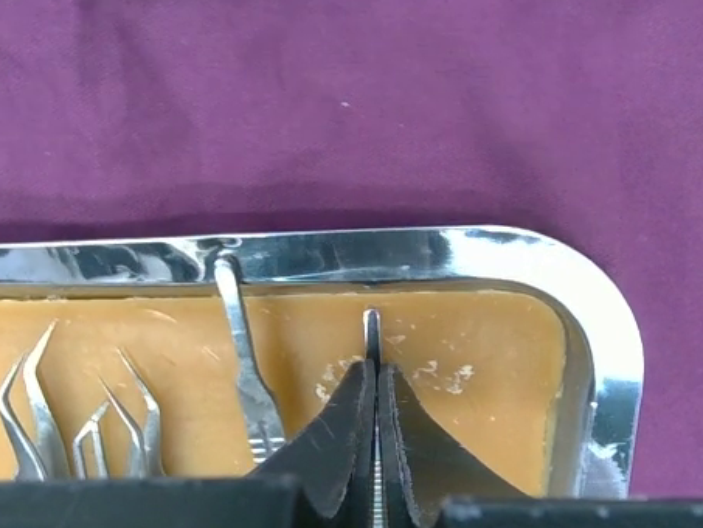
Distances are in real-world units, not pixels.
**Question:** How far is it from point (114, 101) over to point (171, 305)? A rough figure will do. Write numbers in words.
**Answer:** two inches

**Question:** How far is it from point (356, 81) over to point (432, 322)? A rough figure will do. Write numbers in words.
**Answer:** two inches

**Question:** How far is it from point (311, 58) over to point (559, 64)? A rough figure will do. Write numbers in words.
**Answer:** two inches

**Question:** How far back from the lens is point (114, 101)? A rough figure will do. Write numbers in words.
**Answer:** five inches

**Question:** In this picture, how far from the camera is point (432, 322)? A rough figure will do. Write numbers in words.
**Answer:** six inches

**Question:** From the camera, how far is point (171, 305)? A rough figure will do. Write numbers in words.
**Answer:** six inches

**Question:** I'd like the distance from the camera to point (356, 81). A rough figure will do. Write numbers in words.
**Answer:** five inches

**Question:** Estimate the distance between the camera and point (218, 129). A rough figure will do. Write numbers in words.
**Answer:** five inches

